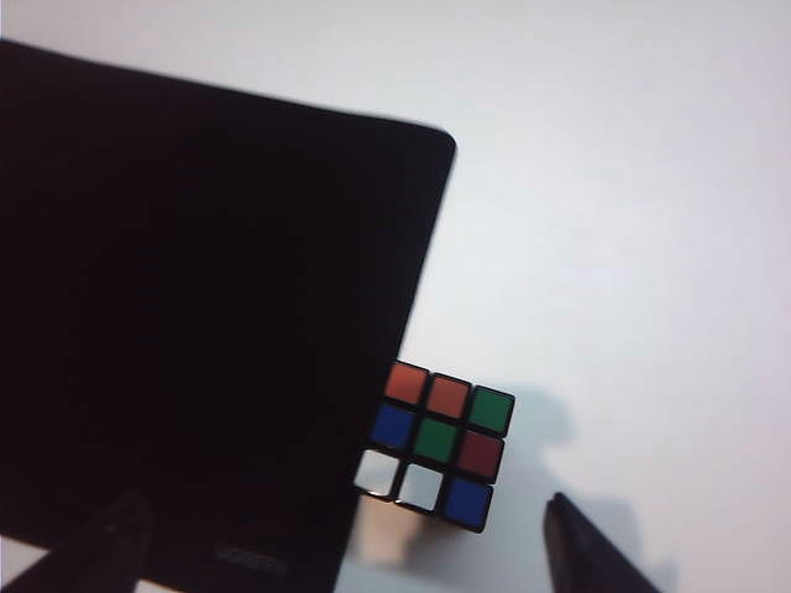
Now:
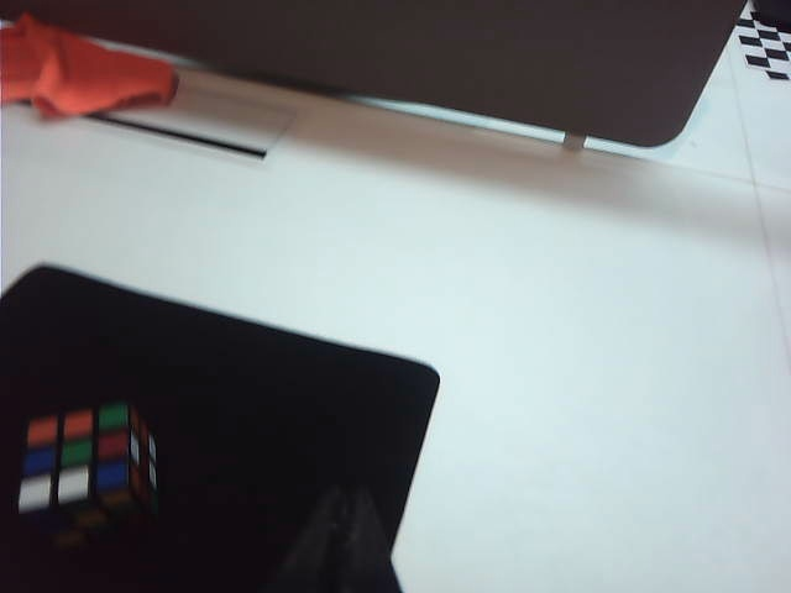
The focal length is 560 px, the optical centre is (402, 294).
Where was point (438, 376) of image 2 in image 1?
[452, 141]
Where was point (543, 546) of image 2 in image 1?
[575, 320]
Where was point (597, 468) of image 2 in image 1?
[647, 232]
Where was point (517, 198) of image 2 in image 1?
out of view
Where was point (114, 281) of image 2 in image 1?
[59, 48]
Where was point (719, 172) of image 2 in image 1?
out of view
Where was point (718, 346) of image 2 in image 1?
out of view
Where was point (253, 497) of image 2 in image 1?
[247, 283]
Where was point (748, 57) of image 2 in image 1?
out of view
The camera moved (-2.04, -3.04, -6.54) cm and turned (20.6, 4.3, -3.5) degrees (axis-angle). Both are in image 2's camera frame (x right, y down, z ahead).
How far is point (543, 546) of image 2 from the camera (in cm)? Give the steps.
Match in image 1: (575, 320)
Lens distortion: small
Corrected for the turn = (575, 320) rotated by (-20.6, -4.3, 3.5) degrees = (534, 542)
Parallax in x = 534 - 543 = -9 px, too small to triangulate
Depth ~ 35.8 cm
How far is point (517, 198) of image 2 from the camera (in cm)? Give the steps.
Match in image 1: out of view, so can't triangulate
Depth ~ 58.6 cm
